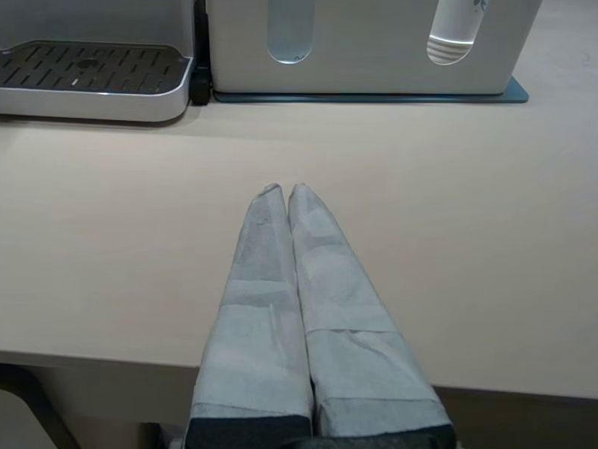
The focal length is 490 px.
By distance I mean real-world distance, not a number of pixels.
**How far are pixel column 484, row 36 and pixel column 382, row 58 from each other? Roughly is fine.**
about 9 centimetres

**Please tell me whether pixel column 459, row 58 or pixel column 22, row 354 is farther from the camera.**
pixel column 459, row 58

**Please tell me the depth of pixel column 58, row 429 as seen from the camera. Roughly is fine.**
about 33 centimetres

**When you look at this picture and think about how far things are from the camera, which would you say is nearer, pixel column 484, row 36 or pixel column 108, row 411?**
pixel column 108, row 411

**How far away does pixel column 382, row 58 sit from the point where this was shot? Roughly is fine.**
about 45 centimetres

